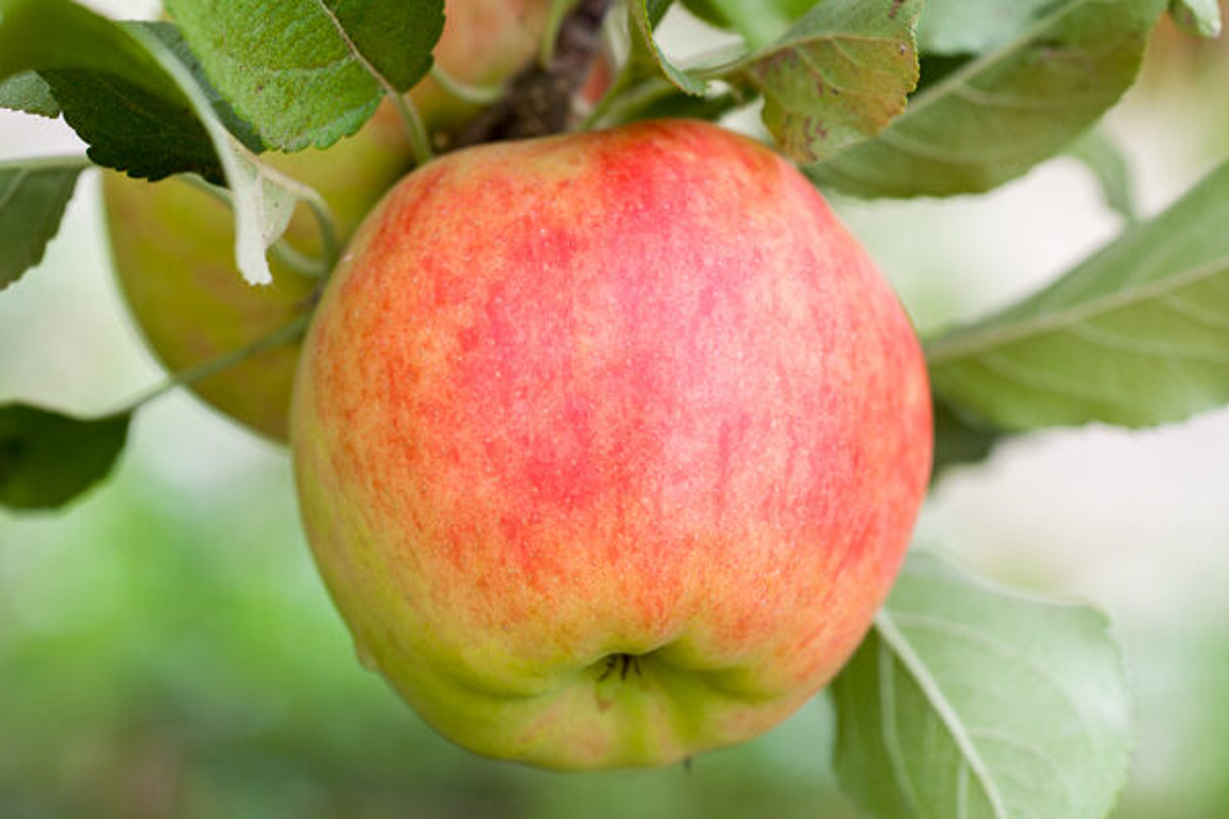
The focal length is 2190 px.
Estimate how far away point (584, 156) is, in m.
0.27
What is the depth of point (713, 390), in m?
0.26
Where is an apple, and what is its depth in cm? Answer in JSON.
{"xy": [611, 441], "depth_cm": 25.2}
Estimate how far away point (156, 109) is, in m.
0.25
